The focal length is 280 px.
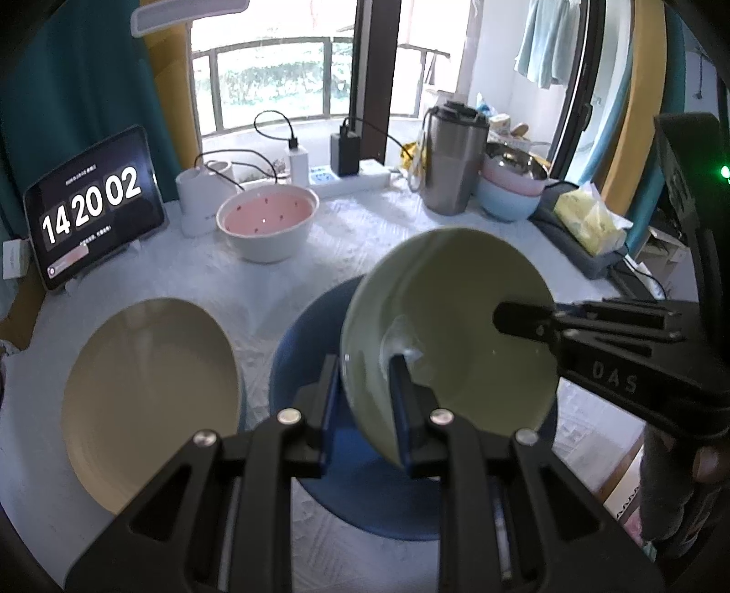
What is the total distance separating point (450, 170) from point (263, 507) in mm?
408

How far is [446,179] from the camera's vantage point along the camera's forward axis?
1.204 feet

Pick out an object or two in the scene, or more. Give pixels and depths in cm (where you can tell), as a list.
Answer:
- beige plate [151, 402]: 17.5 cm
- pale green bowl [452, 329]: 15.8 cm
- blue plate [365, 497]

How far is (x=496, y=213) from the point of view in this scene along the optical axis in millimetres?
396

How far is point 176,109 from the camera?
0.913ft

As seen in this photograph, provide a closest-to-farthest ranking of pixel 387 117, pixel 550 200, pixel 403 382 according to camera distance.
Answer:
pixel 403 382, pixel 550 200, pixel 387 117

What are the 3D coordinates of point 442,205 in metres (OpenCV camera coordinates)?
(0.121, -0.136, 0.400)

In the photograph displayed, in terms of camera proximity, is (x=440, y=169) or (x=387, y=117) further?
(x=387, y=117)

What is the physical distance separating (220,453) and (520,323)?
146 millimetres

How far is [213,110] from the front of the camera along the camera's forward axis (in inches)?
52.85

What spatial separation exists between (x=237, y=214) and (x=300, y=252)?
0.10 m

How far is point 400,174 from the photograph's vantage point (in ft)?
1.65

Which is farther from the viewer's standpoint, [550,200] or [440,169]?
[550,200]

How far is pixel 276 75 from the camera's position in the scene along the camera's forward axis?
54.61 inches

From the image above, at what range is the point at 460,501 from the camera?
4.6 centimetres

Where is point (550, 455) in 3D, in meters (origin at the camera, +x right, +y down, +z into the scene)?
(0.051, 0.044, 0.054)

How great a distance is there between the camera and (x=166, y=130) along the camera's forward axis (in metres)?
0.29

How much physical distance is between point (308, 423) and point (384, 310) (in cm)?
8.3
